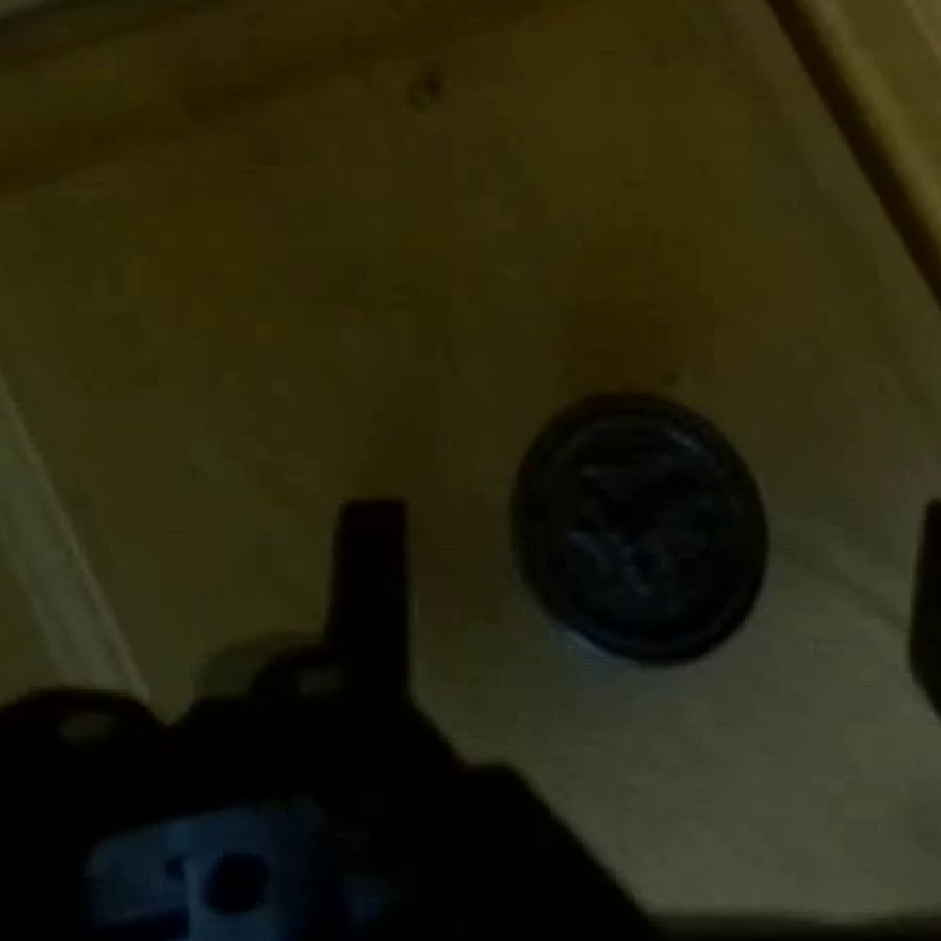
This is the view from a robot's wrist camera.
gripper opening for the round knob @ (x=639, y=526): 0.029 meters.
